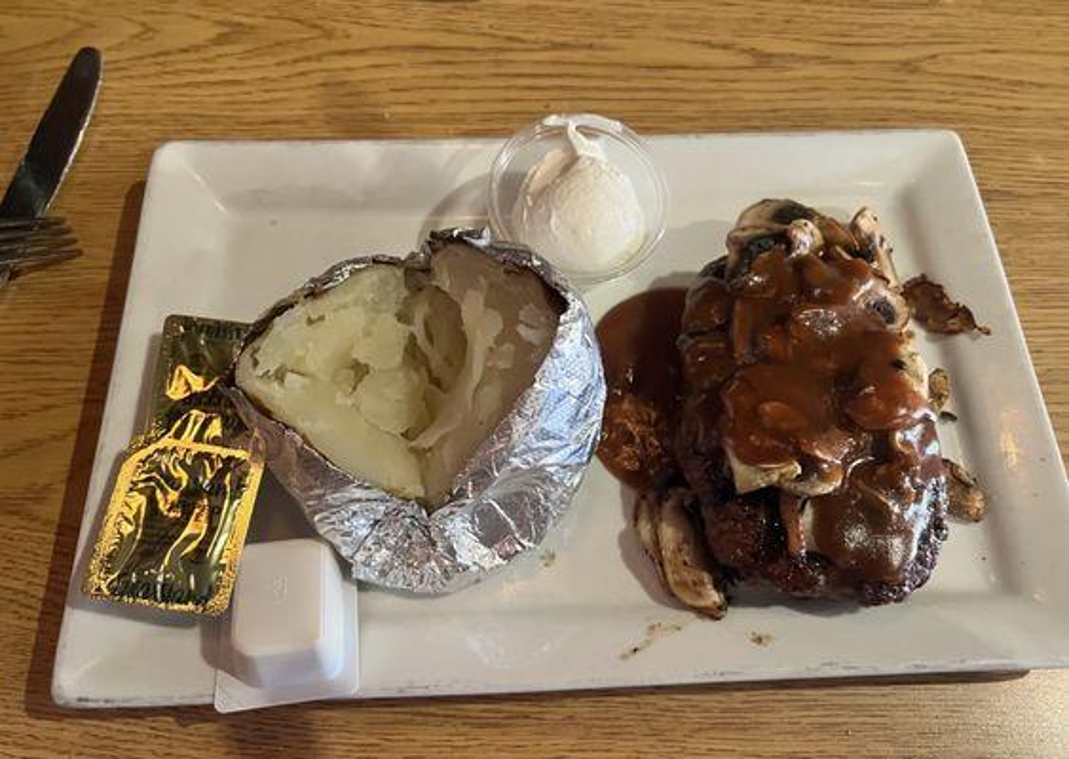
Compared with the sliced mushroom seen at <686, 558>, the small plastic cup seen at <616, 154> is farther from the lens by 0.073 m.
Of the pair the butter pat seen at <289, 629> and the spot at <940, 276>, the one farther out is the spot at <940, 276>.
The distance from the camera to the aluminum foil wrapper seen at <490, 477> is 0.394 m.
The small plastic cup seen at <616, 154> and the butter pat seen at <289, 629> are 0.216 m apart.
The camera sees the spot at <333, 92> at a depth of 0.547 m.
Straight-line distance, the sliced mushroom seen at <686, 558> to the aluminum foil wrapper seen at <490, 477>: 0.083 m.
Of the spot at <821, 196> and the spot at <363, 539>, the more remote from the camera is the spot at <821, 196>.
